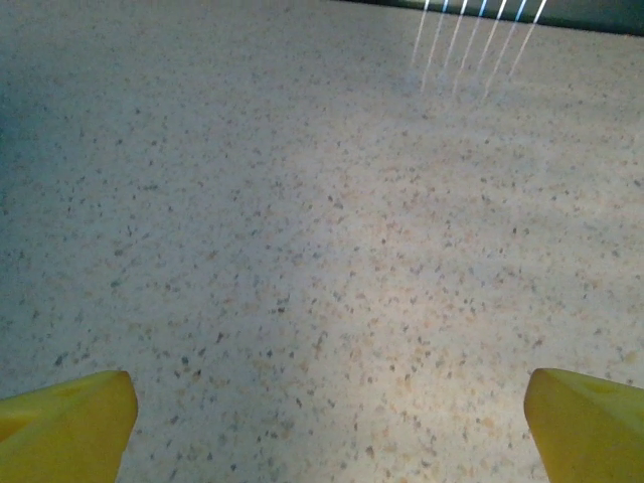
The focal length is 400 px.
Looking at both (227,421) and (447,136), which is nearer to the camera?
(227,421)

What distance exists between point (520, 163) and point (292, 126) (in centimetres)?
14.6

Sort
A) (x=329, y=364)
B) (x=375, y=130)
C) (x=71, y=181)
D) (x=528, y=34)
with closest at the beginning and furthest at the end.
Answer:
1. (x=329, y=364)
2. (x=71, y=181)
3. (x=375, y=130)
4. (x=528, y=34)

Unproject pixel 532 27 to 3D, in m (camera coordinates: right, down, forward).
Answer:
(0.203, -0.211, 0.378)

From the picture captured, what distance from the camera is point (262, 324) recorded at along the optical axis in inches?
6.51

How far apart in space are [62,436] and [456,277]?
0.16 metres

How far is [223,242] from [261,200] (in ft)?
0.11

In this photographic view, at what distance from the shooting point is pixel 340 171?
0.749ft

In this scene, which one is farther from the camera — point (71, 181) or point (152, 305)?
point (71, 181)

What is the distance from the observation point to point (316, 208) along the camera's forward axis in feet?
0.68

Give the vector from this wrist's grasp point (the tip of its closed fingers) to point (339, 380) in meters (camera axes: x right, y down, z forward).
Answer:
(0.005, 0.018, 0.060)

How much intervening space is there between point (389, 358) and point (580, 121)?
240mm

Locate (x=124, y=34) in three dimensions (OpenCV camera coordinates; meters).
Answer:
(-0.161, -0.170, 0.315)

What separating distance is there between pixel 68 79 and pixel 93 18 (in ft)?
0.33

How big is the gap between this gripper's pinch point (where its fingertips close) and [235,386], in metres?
0.07

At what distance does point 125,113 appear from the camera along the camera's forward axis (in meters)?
0.25

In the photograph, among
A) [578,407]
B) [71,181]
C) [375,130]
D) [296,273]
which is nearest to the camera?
[578,407]

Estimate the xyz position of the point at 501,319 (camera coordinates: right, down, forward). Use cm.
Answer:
(7.9, 3.3, 17.5)

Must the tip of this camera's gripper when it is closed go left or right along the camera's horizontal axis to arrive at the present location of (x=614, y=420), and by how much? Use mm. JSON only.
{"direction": "right", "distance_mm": 48}

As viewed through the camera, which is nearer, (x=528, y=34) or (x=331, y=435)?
(x=331, y=435)

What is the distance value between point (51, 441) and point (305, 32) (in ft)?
1.14

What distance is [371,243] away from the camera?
0.646 ft

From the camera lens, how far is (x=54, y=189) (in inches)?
8.08

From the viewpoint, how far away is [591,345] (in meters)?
0.17

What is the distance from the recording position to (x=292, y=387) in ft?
0.49

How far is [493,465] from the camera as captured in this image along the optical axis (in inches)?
5.43

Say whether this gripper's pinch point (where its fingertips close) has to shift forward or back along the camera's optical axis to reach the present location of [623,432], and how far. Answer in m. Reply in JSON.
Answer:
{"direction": "back", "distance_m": 0.029}
